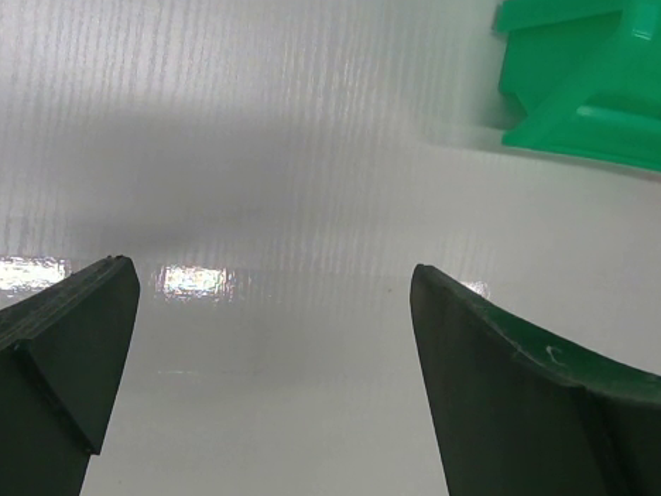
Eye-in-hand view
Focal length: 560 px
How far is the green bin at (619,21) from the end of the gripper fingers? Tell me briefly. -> Distance is 5.6 inches.
